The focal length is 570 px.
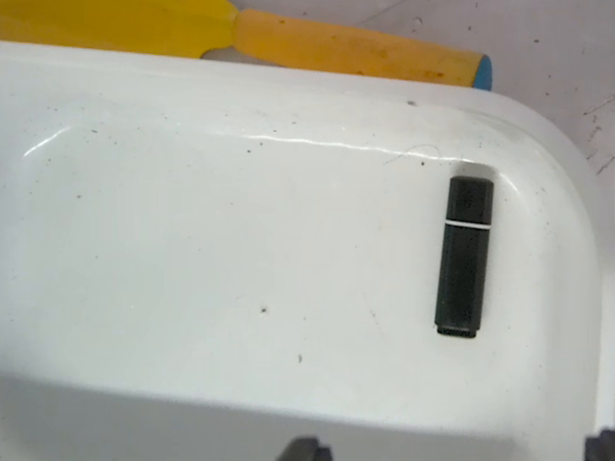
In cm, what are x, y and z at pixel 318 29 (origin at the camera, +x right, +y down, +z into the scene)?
(0.5, -7.4, 22.3)

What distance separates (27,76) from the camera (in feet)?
0.754

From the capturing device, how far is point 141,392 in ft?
0.856

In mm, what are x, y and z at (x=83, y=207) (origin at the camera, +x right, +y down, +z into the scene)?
(-86, -11, 264)

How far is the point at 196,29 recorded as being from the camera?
9.56 inches

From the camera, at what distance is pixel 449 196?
0.702 feet

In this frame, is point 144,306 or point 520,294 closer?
point 520,294

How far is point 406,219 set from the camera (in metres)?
0.227

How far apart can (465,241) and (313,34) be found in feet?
0.314

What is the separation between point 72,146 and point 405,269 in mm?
145

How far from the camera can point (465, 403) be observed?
0.226 metres

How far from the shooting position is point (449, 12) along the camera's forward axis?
0.721ft

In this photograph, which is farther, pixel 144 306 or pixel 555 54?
pixel 144 306

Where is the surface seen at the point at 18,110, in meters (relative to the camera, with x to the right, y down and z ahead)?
(-0.114, -0.049, 0.268)

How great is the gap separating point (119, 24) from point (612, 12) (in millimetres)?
203

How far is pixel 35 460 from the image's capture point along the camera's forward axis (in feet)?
0.897

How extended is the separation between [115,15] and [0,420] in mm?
158

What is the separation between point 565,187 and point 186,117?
157 millimetres

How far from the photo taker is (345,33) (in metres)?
0.220

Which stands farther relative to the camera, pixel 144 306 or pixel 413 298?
pixel 144 306

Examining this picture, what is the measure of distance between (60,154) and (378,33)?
5.49 inches
